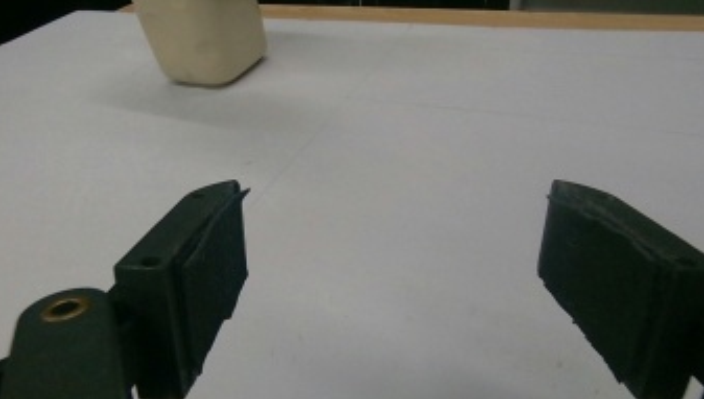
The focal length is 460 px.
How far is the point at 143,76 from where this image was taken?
1.439 feet

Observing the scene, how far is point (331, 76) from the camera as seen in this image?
0.38 meters

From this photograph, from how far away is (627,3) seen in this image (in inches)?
56.39

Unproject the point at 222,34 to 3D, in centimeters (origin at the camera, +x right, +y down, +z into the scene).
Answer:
(-10.4, -13.3, 36.4)

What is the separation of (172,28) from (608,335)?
0.37 m

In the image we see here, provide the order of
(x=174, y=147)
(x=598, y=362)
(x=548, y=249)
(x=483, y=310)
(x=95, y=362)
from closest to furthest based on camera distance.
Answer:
1. (x=95, y=362)
2. (x=548, y=249)
3. (x=598, y=362)
4. (x=483, y=310)
5. (x=174, y=147)

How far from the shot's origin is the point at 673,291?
66mm

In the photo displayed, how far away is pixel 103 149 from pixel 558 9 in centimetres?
160.4

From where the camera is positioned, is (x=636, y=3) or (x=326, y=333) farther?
(x=636, y=3)

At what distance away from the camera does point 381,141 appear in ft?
0.98

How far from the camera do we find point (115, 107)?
39.3cm

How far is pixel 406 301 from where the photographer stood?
201 mm

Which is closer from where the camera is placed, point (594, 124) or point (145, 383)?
point (145, 383)

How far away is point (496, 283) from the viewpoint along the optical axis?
202 millimetres

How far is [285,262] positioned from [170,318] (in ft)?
0.53

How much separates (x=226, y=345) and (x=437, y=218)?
4.72 inches

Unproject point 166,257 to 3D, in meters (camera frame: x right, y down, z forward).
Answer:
(-0.028, 0.009, 0.070)

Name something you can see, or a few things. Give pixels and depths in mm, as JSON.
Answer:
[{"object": "cup", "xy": [197, 17], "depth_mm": 348}]
